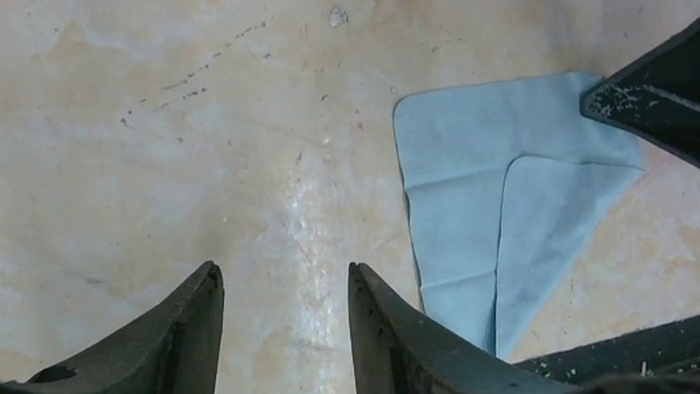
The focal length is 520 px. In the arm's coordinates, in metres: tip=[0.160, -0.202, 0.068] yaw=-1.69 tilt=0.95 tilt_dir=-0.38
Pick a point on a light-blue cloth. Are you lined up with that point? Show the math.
Light-blue cloth: pixel (512, 177)
Going straight down, the gripper lands at: (238, 263)
Gap right in the picture ≈ 0.132 m
Gap up in the picture ≈ 0.038 m
Picture right, in the arm's axes = (cos(yaw), sin(yaw)) = (cos(-1.69), sin(-1.69)) = (-0.119, -0.993)
Picture up, in the arm's axes = (-sin(yaw), cos(yaw)) = (0.993, -0.119)
Move = gap right × picture right + gap up × picture up = 0.132 × (-0.119, -0.993) + 0.038 × (0.993, -0.119) = (0.022, -0.136) m
Target = tip + move = (0.160, -0.202) + (0.022, -0.136) = (0.182, -0.338) m
Distance to move = √(0.022² + (-0.136)²) = 0.138 m
Lined up (within 0.02 m)? 0.138 ≥ 0.02, so no
